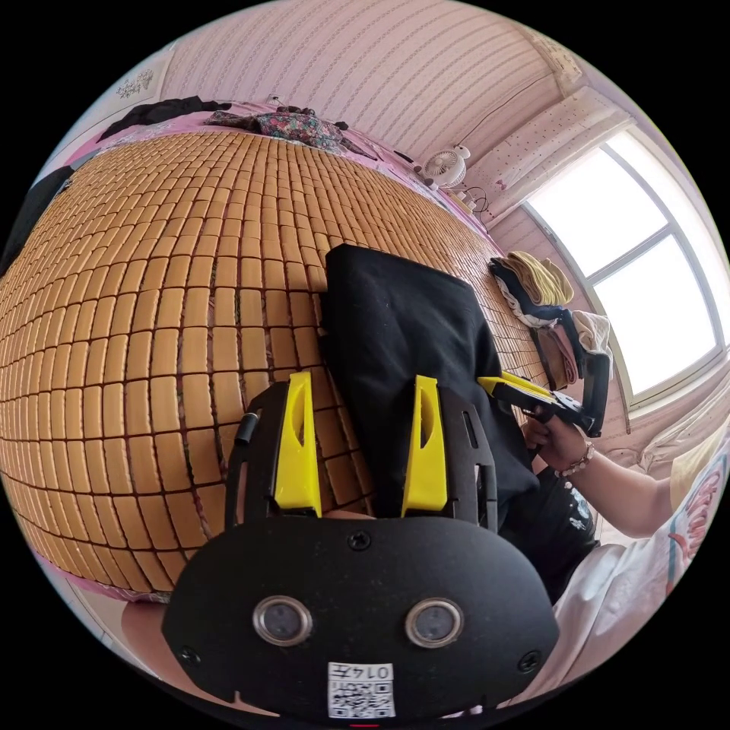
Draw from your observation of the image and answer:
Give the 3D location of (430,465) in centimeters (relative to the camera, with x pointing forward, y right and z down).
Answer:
(7.2, 2.3, 3.4)

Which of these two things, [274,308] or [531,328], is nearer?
[274,308]

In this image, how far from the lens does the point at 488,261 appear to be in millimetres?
726

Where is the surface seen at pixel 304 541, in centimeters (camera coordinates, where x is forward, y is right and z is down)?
(4.4, -1.7, 4.4)

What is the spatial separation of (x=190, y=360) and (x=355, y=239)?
0.922ft

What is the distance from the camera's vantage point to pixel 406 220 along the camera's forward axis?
43.5 centimetres

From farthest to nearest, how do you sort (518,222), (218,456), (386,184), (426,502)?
1. (518,222)
2. (386,184)
3. (218,456)
4. (426,502)

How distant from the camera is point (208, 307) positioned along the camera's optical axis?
0.145m

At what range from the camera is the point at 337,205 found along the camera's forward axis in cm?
31.0

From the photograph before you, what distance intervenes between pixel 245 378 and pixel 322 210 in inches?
11.79

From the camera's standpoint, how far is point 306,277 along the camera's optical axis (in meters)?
0.212

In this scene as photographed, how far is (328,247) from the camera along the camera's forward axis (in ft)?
0.835

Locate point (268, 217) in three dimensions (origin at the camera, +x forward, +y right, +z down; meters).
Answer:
(0.217, -0.131, -0.202)

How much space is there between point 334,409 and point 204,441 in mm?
106

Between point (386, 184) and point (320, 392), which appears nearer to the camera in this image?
point (320, 392)

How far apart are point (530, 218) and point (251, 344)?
6.952ft

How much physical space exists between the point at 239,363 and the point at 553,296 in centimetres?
87.7

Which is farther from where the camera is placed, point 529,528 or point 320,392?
point 529,528

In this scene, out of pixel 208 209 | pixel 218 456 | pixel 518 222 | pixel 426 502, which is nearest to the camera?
pixel 426 502

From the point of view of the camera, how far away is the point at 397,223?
0.402 m

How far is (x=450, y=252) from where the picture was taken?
499 mm

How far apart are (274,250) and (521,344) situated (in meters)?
0.653

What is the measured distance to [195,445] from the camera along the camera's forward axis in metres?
0.110
